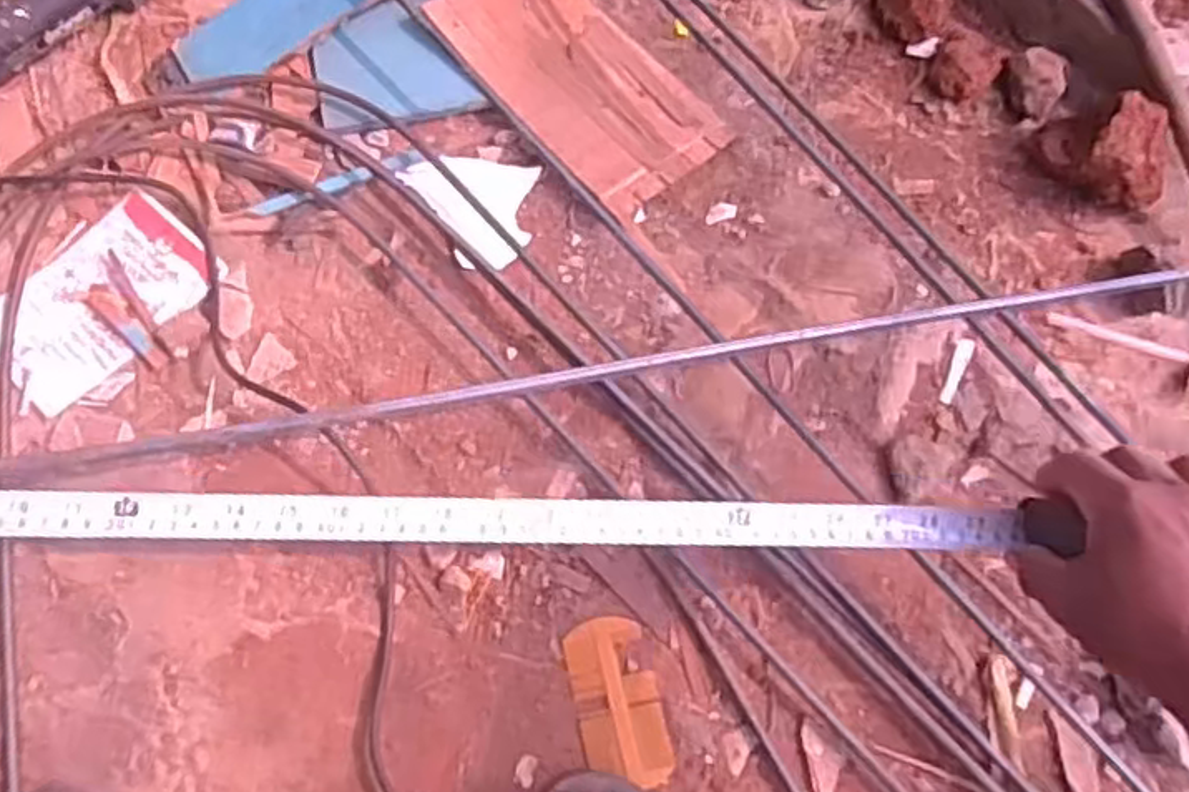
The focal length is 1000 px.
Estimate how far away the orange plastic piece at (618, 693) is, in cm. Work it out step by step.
Edges: (604, 617), (643, 791)
Real span ≈ 11.7 cm
Apparent span = √((643 - 604)² + (791 - 617)²) = 178 px
Depth = focal length × real span / apparent span = 1000 × 11.7 / 178 = 65.7 cm
